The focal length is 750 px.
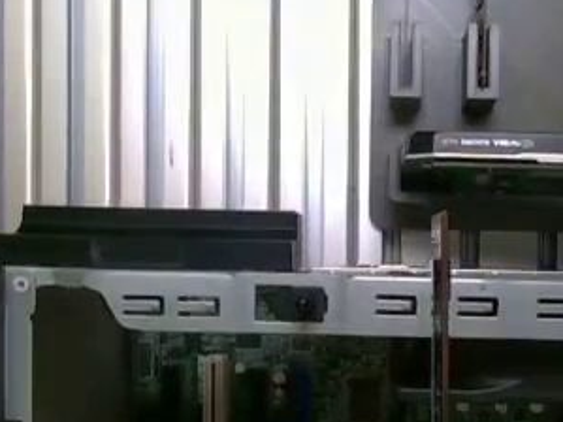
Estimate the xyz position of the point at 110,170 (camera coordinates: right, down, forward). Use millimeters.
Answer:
(-84, -19, 390)

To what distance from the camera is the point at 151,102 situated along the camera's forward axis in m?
0.391

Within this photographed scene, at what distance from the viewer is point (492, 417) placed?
344 mm

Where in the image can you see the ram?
(441, 385)

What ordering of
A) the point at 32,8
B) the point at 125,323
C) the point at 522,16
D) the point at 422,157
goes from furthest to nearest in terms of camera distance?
1. the point at 32,8
2. the point at 522,16
3. the point at 422,157
4. the point at 125,323

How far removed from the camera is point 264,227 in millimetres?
240

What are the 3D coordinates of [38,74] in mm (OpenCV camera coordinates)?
(-119, -66, 399)

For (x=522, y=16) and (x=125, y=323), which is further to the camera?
(x=522, y=16)

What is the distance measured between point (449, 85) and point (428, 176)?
7.2 centimetres

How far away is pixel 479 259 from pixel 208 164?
0.469ft

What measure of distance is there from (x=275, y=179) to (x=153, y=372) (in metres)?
0.111

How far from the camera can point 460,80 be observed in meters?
0.364

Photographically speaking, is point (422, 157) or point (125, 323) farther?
point (422, 157)

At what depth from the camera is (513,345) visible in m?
0.209

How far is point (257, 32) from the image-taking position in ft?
1.271

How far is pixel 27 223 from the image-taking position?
25.1 cm

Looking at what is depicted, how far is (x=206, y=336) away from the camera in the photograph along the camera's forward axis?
14.34 inches

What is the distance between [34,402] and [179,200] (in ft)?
0.572
